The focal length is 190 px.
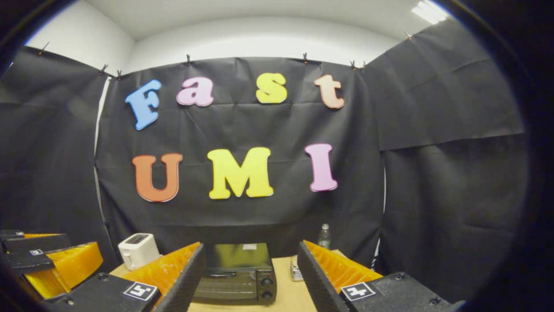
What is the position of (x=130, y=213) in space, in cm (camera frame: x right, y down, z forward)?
(-79.9, 34.3, 73.5)

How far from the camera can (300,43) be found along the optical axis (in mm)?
1393

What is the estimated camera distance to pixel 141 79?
0.884 meters

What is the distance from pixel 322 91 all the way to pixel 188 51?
1.150 meters

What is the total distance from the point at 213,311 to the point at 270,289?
0.221 meters

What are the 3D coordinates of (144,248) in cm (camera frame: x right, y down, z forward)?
(-56.6, 44.7, 55.6)

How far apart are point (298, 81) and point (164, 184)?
1122 millimetres

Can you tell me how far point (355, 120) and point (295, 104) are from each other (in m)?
0.435

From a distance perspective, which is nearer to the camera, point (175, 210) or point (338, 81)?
point (175, 210)

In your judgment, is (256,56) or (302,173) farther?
(256,56)

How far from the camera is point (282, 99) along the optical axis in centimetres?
112.2

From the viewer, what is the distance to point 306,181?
3.360 ft

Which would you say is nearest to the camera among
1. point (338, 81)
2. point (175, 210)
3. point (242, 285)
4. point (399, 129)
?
point (242, 285)

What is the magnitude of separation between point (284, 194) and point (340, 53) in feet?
4.995

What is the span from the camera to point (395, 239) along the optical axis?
0.852 m

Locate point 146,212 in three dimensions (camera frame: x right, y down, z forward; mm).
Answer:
(-720, 342, 793)

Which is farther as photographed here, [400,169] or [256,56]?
[256,56]

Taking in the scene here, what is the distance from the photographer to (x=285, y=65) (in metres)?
1.190

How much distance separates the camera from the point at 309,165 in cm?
104.9

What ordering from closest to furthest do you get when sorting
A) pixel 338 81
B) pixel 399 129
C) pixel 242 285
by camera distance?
pixel 242 285, pixel 399 129, pixel 338 81

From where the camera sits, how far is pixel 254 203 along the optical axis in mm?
957

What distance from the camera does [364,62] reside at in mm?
1384

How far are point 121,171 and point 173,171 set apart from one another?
334 mm
